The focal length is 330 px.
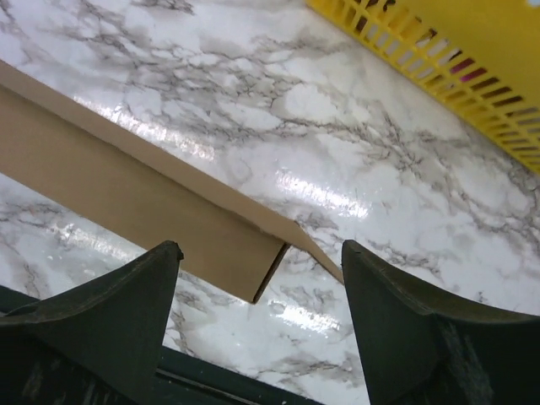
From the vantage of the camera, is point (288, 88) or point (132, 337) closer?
point (132, 337)

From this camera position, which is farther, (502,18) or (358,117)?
(358,117)

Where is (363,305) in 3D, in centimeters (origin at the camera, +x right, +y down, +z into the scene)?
(3.2, 3.5, 11.5)

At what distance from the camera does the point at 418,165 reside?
1.355 ft

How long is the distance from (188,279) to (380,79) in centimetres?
33.7

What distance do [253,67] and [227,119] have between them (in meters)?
0.070

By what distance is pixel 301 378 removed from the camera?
403 mm

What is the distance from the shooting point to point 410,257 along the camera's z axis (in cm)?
41.3

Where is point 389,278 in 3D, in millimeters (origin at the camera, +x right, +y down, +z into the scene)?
(34, 22, 97)

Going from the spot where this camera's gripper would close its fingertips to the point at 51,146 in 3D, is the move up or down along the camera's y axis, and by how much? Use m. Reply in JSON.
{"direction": "up", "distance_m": 0.055}

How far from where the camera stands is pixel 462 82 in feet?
1.124

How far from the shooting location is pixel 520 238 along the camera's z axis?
42.5 cm

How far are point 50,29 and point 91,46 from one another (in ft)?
0.160

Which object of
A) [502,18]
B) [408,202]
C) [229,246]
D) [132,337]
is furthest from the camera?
[408,202]

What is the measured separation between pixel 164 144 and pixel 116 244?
129 millimetres

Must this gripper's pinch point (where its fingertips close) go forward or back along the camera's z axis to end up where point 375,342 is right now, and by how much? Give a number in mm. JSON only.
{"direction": "back", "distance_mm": 48}

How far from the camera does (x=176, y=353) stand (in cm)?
39.0

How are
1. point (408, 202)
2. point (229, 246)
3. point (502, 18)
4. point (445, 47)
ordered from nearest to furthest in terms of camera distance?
point (229, 246) < point (502, 18) < point (445, 47) < point (408, 202)

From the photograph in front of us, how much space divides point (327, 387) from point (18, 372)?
416mm

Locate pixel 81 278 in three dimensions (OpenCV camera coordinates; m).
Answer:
(-0.221, 0.085, 0.380)

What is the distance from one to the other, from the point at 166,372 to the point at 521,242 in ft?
1.559

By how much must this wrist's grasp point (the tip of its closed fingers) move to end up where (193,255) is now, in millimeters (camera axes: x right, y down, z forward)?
(-44, 13, 62)

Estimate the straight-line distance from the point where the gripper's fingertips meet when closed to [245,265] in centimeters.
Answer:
6.9

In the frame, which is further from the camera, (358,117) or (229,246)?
(358,117)

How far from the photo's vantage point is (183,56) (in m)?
0.388

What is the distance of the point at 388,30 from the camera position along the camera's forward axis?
339 millimetres

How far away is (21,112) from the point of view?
0.658 ft
